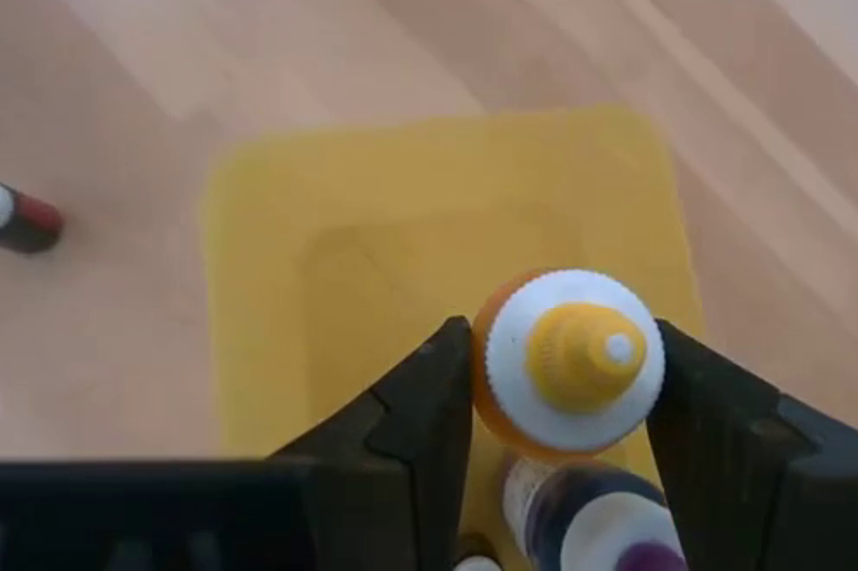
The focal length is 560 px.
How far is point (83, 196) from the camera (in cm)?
19.7
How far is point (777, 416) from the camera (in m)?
0.07
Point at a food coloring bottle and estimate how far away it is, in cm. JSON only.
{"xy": [568, 360], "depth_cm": 8.0}
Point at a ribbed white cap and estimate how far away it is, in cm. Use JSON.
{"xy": [509, 350], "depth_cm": 8.6}
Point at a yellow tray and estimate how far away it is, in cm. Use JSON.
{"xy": [305, 225], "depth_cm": 20.4}
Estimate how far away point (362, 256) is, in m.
0.20
